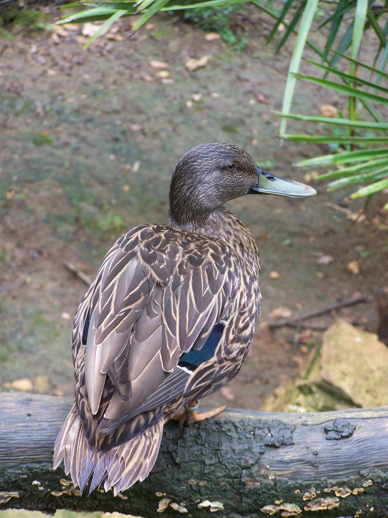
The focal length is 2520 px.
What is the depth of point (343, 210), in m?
3.167
